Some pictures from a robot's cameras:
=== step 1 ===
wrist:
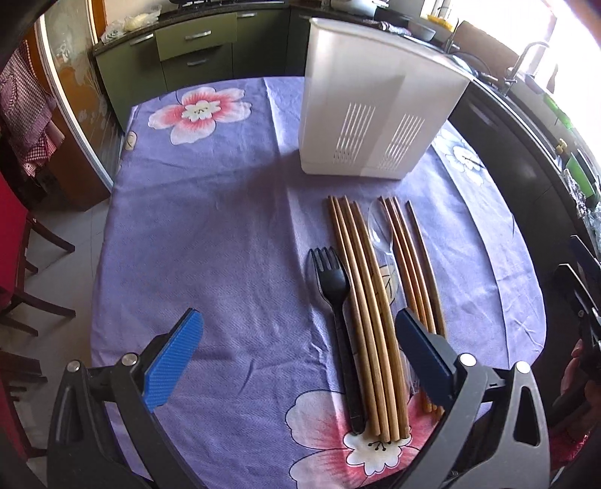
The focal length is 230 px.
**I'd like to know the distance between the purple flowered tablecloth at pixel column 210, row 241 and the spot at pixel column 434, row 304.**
approx 219mm

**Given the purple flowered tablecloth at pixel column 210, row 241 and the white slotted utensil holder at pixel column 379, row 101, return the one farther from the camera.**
Probably the purple flowered tablecloth.

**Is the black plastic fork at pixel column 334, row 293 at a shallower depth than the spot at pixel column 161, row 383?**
No

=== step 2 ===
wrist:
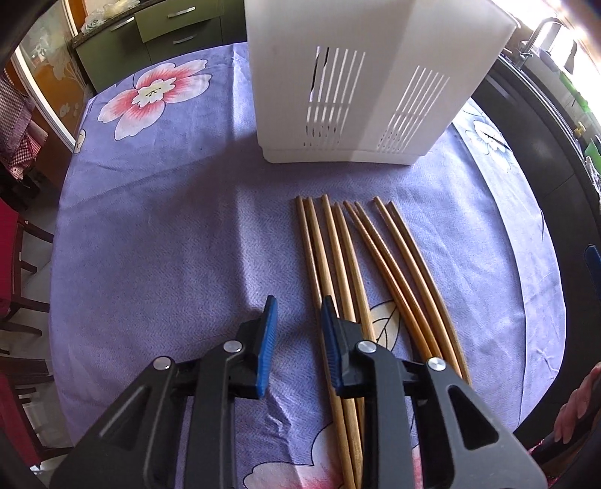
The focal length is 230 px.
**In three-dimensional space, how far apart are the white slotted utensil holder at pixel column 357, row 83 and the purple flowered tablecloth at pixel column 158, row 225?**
Somewhere around 155mm.

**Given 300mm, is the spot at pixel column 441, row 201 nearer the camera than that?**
Yes

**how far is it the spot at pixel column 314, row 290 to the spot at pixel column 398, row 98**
Just about 124mm.

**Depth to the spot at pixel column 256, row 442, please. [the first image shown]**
It's roughly 128mm from the lens.

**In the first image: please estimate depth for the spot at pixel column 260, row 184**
Maybe 229mm.

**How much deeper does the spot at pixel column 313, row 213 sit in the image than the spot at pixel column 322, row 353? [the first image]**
55mm farther.

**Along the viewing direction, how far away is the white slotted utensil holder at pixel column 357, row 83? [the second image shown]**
Approximately 95mm.

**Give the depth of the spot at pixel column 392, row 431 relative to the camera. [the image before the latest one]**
Roughly 135mm from the viewpoint.

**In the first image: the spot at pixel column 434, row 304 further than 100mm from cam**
Yes

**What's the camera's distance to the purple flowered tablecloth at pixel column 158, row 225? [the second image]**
Approximately 142mm.

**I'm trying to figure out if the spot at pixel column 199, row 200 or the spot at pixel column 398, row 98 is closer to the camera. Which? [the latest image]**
The spot at pixel column 398, row 98 is closer.

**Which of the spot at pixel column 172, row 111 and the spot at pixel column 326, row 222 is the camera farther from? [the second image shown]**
The spot at pixel column 172, row 111 is further away.

